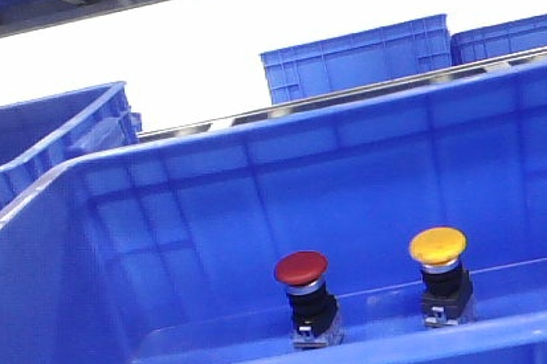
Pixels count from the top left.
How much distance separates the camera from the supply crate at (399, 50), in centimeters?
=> Somewhere near 147.8 centimeters.
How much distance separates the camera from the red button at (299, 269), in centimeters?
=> Somewhere near 45.8 centimeters.
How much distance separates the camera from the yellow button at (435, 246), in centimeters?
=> Somewhere near 44.3 centimeters.
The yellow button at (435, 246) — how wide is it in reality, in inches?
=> 1.5 inches, roughly.
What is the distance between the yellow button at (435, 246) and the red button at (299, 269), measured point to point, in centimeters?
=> approx 9.5 centimeters
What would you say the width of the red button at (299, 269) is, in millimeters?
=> Best guess: 37 millimeters.
